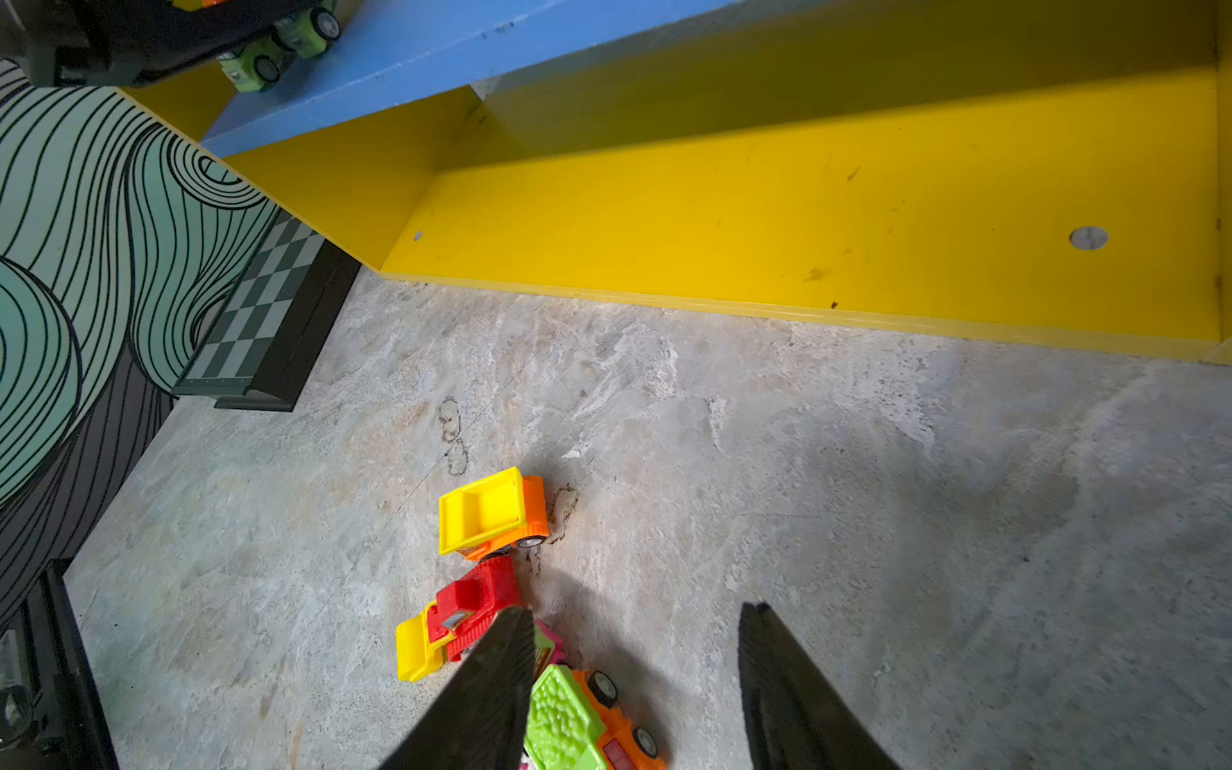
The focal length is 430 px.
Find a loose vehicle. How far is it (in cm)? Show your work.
Position in the image: (495, 511)
Endpoints: (439, 533), (544, 497)
Apparent size = sqrt((544 - 439)^2 + (533 - 497)^2) = 111 px
True size ≈ 5.0 cm
Depth = focal length * true size / apparent size = 430 * 5.0 / 111 = 19.4 cm
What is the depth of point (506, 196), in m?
0.33
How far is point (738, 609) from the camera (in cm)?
16.5
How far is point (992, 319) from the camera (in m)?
0.15
